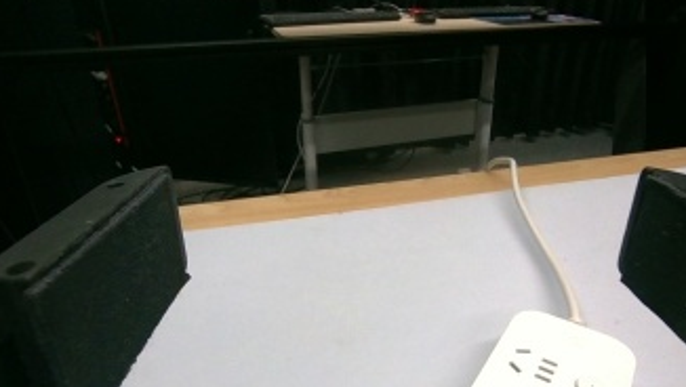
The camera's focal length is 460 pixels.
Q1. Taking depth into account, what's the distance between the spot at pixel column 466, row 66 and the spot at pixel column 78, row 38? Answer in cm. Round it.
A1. Roughly 174 cm.

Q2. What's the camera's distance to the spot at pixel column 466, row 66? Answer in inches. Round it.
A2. Roughly 92 in from the viewpoint.

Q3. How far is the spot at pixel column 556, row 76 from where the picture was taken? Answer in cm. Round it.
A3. It's about 260 cm away.

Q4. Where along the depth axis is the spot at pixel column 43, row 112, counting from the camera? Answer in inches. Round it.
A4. 51 in, roughly.

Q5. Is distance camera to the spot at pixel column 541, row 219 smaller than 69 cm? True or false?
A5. true

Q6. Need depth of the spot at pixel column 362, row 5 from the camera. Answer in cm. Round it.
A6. It's 179 cm away.

